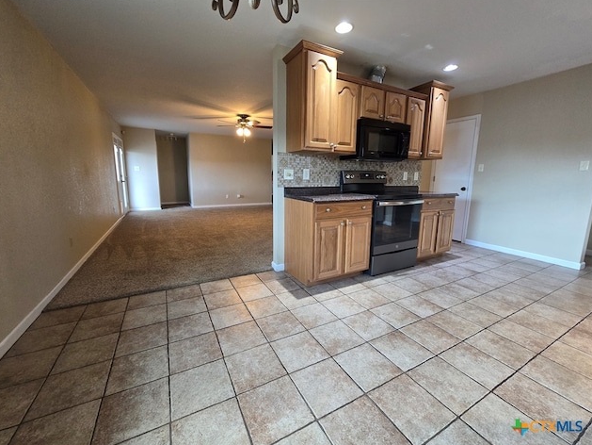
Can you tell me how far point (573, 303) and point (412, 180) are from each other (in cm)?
222

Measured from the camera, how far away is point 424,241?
127 inches

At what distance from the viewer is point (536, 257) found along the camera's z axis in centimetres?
350

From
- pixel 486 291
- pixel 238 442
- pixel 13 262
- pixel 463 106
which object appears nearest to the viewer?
pixel 238 442

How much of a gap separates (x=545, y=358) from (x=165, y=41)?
411 centimetres

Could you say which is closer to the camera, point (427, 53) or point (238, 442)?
point (238, 442)

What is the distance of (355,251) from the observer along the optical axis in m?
2.67

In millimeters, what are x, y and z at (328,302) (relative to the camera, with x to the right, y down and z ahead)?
(303, 730, 2271)

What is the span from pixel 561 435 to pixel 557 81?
13.4ft

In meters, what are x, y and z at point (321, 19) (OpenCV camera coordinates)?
(0.22, -1.76, 2.13)

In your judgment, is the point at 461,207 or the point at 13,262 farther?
the point at 461,207

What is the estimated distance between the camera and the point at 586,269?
3.17 meters

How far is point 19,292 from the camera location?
5.82 ft

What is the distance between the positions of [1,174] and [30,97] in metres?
0.89

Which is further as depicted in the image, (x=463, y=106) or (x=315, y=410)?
(x=463, y=106)

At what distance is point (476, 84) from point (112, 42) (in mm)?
4662

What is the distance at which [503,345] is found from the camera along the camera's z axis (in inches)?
67.5

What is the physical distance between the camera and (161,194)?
8.83 metres

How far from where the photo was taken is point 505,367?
4.99ft

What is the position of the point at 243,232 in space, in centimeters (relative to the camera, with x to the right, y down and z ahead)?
(-104, 19, 485)

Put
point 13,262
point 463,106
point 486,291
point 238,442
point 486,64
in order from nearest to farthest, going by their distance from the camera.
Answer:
point 238,442, point 13,262, point 486,291, point 486,64, point 463,106

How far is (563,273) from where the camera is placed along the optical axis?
3008 millimetres

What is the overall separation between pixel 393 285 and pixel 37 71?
3.97m
